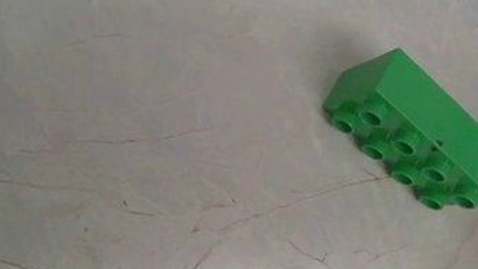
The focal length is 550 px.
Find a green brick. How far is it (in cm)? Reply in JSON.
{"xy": [418, 150], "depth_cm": 19.2}
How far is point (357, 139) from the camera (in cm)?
21.0
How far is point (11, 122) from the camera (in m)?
0.16
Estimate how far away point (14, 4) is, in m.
0.17
